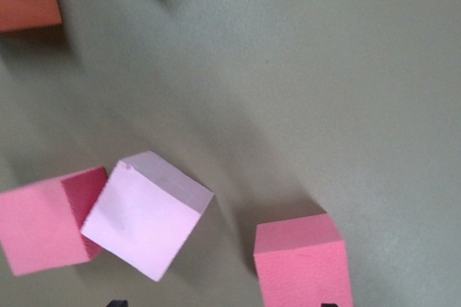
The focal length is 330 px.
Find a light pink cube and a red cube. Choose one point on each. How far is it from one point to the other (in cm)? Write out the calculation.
Light pink cube: pixel (145, 215), depth ≈ 21.4 cm
Red cube: pixel (37, 226), depth ≈ 22.0 cm
Difference across the image ≈ 7.7 cm
Depth difference = 22.0 − 21.4 = 0.6 cm
Straight-line distance = √(difference across the image² + depth difference²) = √(7.7² + 0.6²) = 7.7 cm
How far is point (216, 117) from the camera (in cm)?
25.5
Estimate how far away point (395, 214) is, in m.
0.264
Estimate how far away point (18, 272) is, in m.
0.230
